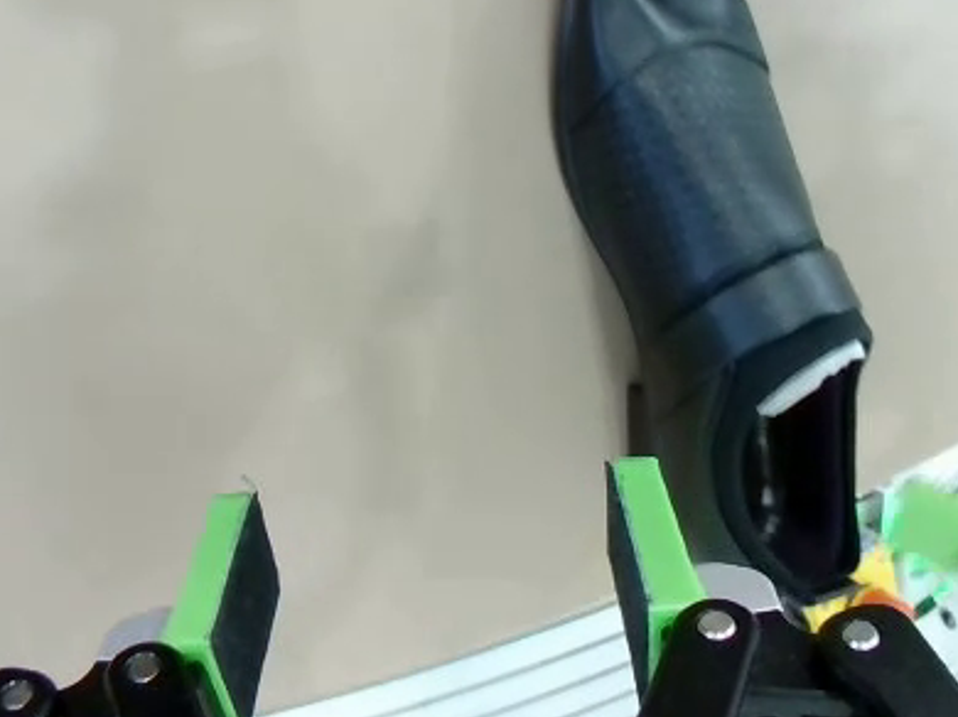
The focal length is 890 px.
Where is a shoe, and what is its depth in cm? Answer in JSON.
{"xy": [676, 158], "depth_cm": 28.2}
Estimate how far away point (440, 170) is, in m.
0.31
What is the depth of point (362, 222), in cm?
30.8
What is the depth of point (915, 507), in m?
0.20
